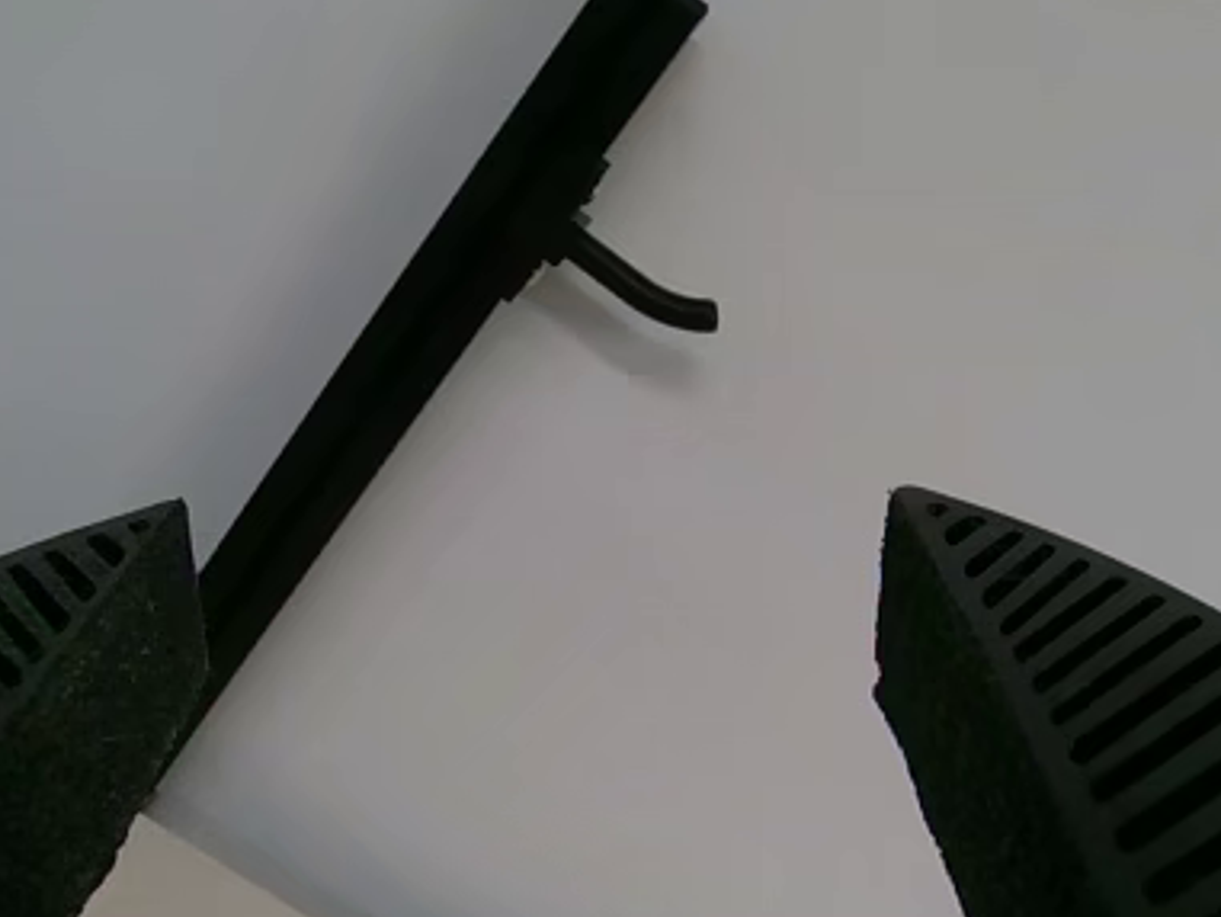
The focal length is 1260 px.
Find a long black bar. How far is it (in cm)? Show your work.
Position in the image: (504, 226)
Endpoints: (378, 308), (455, 360)
Span in the image = √((455 - 378)² + (360 - 308)²) = 93 px
Physical span ≈ 3.9 cm
Depth = focal length · physical span / span in the image = 1260 · 3.9 / 93 = 52.8 cm
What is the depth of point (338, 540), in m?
0.61
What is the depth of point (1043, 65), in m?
0.52
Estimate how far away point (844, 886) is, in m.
0.66
